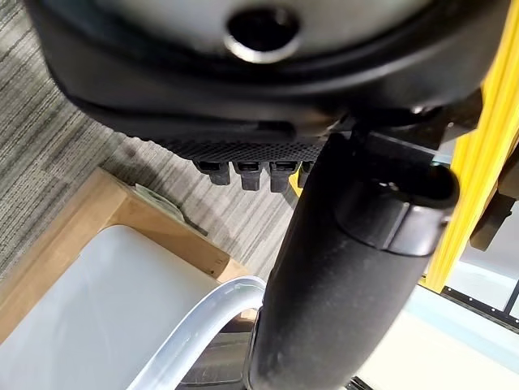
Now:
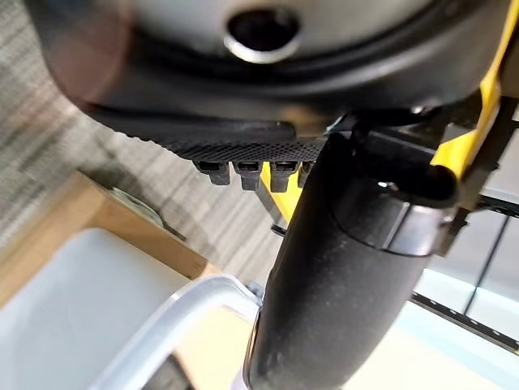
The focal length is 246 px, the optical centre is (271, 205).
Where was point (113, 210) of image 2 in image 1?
[134, 206]
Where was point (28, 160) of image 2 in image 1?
[52, 158]
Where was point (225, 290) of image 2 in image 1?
[249, 291]
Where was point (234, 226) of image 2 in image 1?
[255, 219]
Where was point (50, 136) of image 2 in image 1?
[72, 134]
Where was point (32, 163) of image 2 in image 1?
[55, 161]
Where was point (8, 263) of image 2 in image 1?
[37, 261]
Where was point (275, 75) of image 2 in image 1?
on the gripper
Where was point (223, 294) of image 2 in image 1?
[250, 297]
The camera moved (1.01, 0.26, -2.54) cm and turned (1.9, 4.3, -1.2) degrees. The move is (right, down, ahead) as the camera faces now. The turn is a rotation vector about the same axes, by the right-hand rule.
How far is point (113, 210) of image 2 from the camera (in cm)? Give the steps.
In image 1: (134, 206)
Lens distortion: small
Without the rotation = (134, 206) rotated by (-1.9, -4.3, 1.2) degrees = (109, 211)
Disparity in x = 109 - 113 = -4 px, too small to triangulate
Estimated depth ≈ 44.8 cm
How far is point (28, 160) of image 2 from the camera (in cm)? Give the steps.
In image 1: (52, 158)
Lens distortion: small
Without the rotation = (52, 158) rotated by (-1.9, -4.3, 1.2) degrees = (19, 158)
Disparity in x = 19 - 28 = -9 px, too small to triangulate
Estimated depth ≈ 46.2 cm
